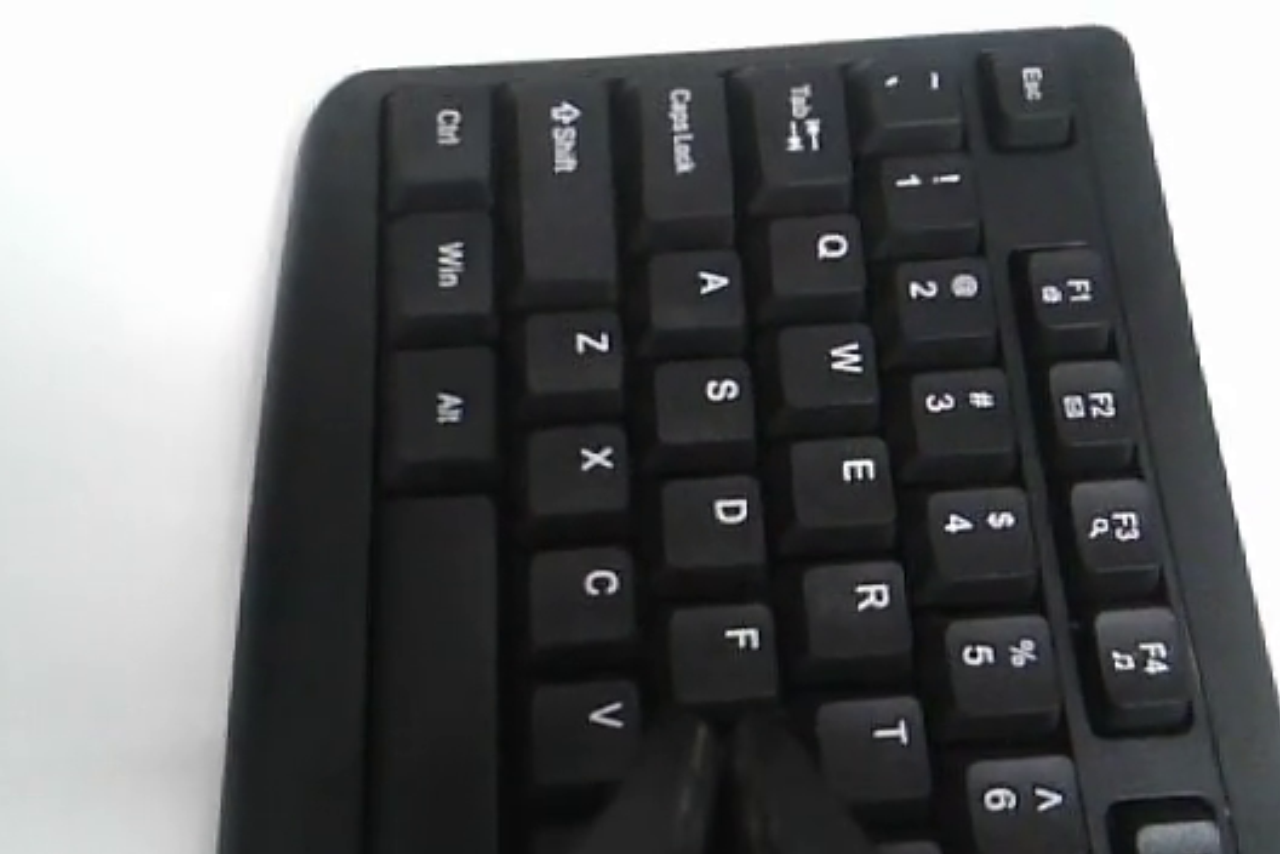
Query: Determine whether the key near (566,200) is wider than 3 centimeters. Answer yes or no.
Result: no
